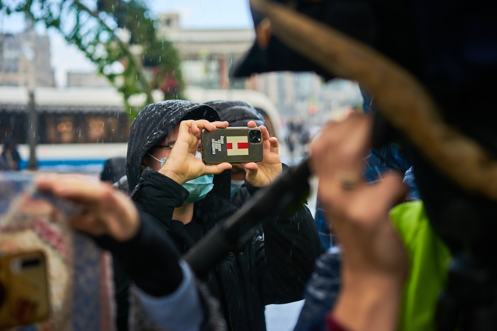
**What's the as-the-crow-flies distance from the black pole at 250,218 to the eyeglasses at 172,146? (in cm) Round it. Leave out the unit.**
79

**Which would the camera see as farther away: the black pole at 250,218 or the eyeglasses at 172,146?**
eyeglasses

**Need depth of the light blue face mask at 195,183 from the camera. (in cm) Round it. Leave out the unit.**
200

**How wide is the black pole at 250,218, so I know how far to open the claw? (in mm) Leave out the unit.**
34

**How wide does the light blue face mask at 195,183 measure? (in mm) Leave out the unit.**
182

